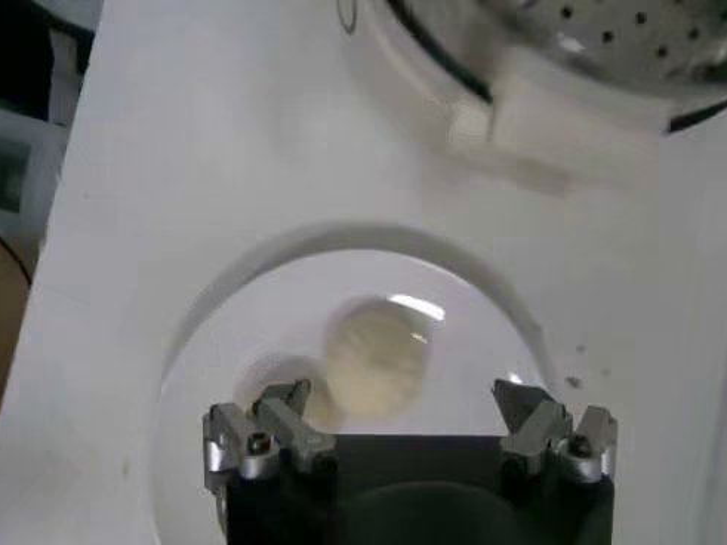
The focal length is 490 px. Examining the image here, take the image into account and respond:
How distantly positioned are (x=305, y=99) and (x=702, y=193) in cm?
36.4

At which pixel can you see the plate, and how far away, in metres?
[228, 341], 0.369 metres

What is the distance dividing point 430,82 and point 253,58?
7.04 inches

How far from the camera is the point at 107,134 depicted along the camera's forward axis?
0.381 metres

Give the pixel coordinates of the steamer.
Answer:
(641,36)

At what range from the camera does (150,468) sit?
36.4 cm

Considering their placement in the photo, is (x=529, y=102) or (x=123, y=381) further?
(x=123, y=381)

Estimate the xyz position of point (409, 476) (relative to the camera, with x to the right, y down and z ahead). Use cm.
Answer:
(1.3, 5.9, 14.1)

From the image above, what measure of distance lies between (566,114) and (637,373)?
303mm

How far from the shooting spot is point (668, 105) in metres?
0.210

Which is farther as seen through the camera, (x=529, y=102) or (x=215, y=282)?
(x=215, y=282)

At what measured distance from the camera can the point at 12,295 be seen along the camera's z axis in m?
0.838

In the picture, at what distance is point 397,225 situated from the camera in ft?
1.314

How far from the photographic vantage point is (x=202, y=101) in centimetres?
38.9

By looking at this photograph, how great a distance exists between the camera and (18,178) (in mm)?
840

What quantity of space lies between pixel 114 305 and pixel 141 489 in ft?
0.468

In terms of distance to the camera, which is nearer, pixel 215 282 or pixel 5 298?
pixel 215 282

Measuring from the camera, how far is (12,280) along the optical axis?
2.752ft

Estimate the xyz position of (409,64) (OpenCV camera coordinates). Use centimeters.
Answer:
(2.8, -12.6, 29.3)
